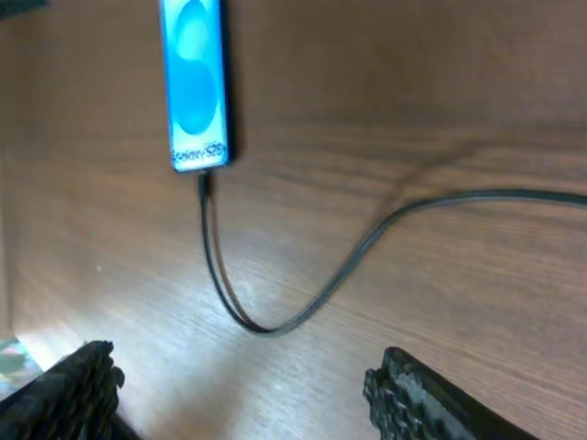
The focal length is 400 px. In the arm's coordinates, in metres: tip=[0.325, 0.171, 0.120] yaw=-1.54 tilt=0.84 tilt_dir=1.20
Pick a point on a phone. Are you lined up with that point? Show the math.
Phone: pixel (193, 31)
Where the gripper would land if lowered vertically: (455, 265)
Error right in the image ≈ -0.198 m
Error up in the image ≈ 0.150 m
Image right, in the arm's axes = (cos(yaw), sin(yaw)) = (cos(-1.54), sin(-1.54)) = (0.031, -1.000)
Image up, in the arm's axes = (-sin(yaw), cos(yaw)) = (1.000, 0.031)
Move = error right * image right + error up * image up = -0.198 * (0.031, -1.000) + 0.150 * (1.000, 0.031) = (0.144, 0.203) m
Target = tip + move = (0.325, 0.171) + (0.144, 0.203) = (0.469, 0.374) m
Length of the move = sqrt(0.144^2 + 0.203^2) = 0.249 m
Lined up (within 0.02 m)? 0.249 >= 0.02, so no
